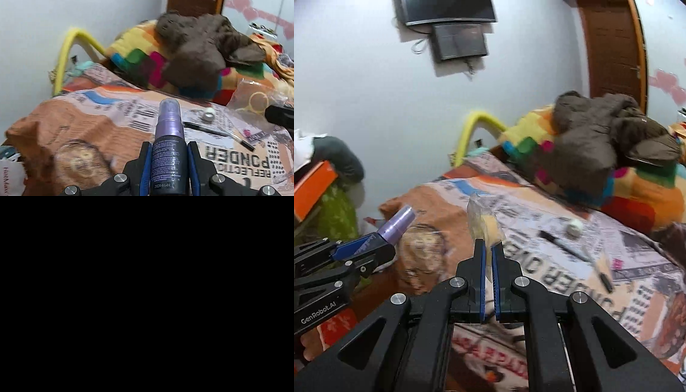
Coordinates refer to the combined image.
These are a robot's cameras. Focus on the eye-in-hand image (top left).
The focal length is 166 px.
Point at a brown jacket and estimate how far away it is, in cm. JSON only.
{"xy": [202, 50], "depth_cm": 51.9}
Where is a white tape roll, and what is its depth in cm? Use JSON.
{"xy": [208, 115], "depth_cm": 47.3}
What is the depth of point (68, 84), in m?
0.56
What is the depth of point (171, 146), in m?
0.11
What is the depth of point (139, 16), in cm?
200.8
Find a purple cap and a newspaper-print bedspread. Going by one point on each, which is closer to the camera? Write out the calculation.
Purple cap: at (169, 121), depth ~ 12.7 cm
Newspaper-print bedspread: at (105, 125), depth ~ 41.2 cm
Comparison: 12.7 < 41.2
Closer to the camera: purple cap
